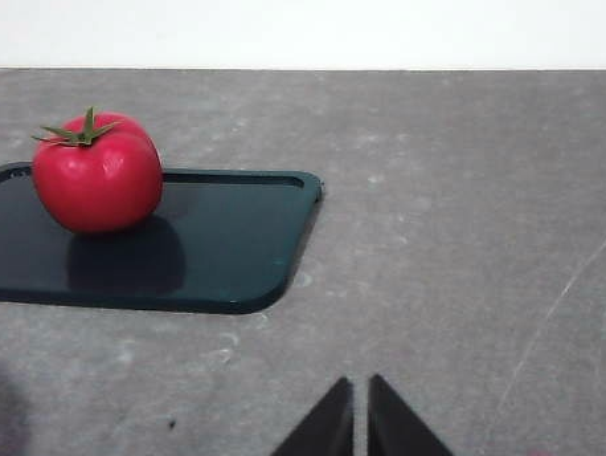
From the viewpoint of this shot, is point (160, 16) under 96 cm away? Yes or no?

Yes.

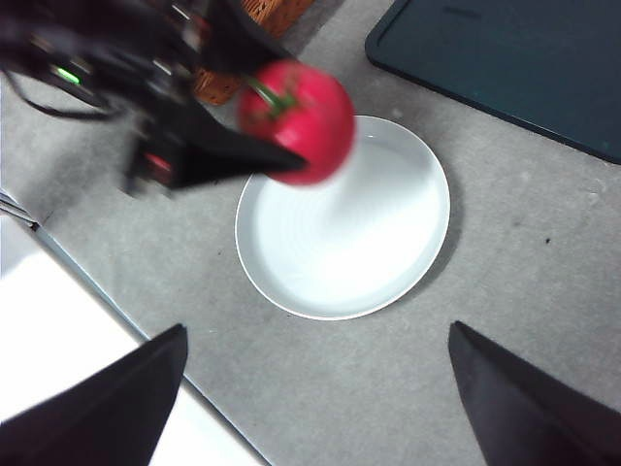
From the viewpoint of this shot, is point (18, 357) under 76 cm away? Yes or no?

Yes.

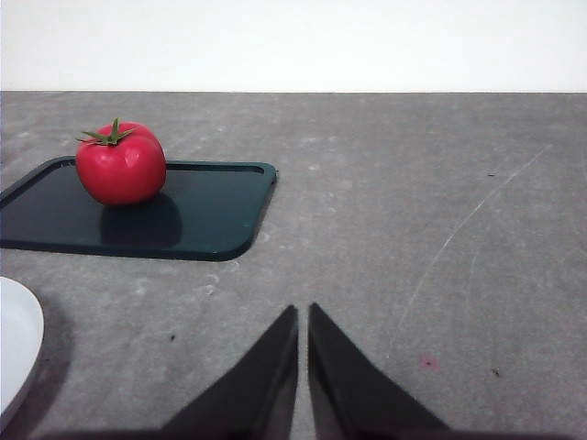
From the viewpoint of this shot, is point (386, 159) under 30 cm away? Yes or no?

No.

